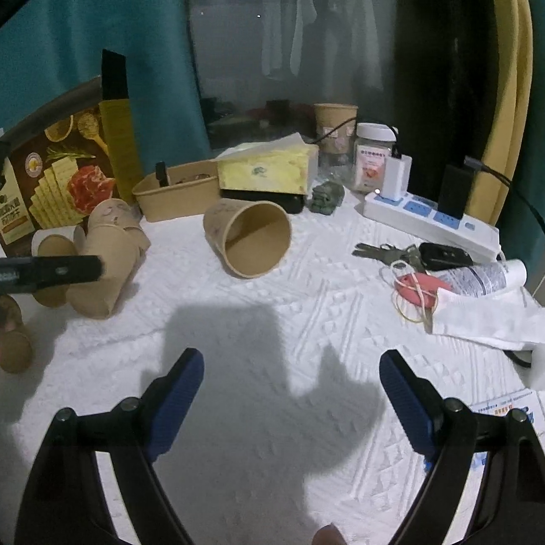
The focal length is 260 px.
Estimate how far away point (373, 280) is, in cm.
23.9
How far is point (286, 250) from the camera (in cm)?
25.8
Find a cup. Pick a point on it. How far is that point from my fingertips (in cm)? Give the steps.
Where the fingertips would meet: pixel (292, 351), depth ≈ 12.9 cm
Cup: pixel (249, 235), depth ≈ 27.1 cm
Ahead = object depth - fingertip depth = 27.1 - 12.9 = 14.2 cm
Right of the fingertips ≈ -4.5 cm
Down from the fingertips ≈ -8.5 cm
Straight-line distance = √(ahead² + right² + down²) = √(14.2² + (-4.5)² + (-8.5)²) = 17.2 cm
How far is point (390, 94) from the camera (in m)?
0.645
